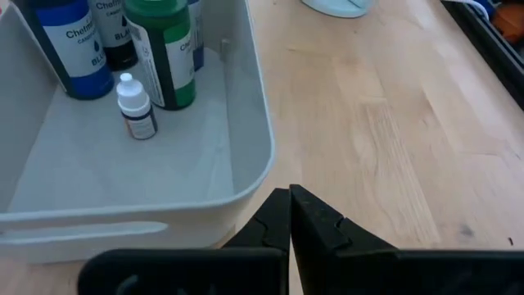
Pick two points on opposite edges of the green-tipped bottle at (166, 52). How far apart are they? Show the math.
True size ~ 3.1 cm
Endpoints: (139, 55), (192, 51)
Size in the image = sqrt((192 - 139)**2 + (55 - 51)**2) = 53 px
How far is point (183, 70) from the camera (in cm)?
16.9
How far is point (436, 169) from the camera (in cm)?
21.3
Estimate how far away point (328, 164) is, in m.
0.199
